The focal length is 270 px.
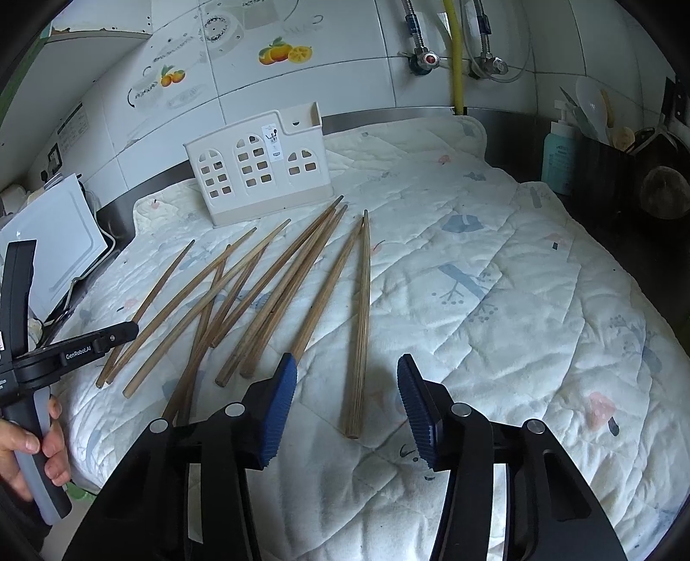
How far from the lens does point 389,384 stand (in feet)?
0.430

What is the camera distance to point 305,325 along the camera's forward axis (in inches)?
6.75

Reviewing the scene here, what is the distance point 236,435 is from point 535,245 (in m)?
0.260

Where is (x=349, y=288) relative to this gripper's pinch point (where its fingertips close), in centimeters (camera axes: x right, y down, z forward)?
(0.3, -4.1, 6.8)

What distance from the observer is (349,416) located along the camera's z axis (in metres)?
0.119

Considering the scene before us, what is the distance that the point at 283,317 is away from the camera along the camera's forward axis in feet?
0.609

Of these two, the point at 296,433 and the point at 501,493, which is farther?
the point at 296,433

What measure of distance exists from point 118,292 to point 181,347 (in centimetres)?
22.4

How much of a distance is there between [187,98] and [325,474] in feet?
2.073

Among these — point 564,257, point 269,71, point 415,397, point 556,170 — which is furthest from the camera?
point 269,71

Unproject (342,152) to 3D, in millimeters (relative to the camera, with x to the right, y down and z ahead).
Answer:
(-3, -254, 431)

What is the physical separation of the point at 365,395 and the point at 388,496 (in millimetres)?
54

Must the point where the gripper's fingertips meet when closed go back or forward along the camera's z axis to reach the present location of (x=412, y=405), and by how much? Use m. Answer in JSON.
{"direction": "back", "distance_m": 0.037}

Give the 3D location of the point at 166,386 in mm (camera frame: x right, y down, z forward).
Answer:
(-128, 67, 151)

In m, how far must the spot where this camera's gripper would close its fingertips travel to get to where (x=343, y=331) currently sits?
0.039

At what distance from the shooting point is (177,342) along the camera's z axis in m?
0.184

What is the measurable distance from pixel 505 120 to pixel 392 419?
557 millimetres

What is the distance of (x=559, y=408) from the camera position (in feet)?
0.302

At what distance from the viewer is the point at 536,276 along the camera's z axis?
16.7 cm

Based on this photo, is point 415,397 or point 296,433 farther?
point 296,433

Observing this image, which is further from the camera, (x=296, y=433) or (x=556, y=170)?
(x=556, y=170)

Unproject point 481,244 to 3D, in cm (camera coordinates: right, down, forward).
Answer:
(12.1, -4.3, 21.0)

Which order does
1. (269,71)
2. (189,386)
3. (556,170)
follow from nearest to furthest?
(189,386) → (556,170) → (269,71)

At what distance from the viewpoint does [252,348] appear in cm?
16.5

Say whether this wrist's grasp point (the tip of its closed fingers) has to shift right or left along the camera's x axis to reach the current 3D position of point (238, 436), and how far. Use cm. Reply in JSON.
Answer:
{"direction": "left", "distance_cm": 3.2}

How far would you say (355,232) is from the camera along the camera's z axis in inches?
10.19

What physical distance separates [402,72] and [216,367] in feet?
1.745
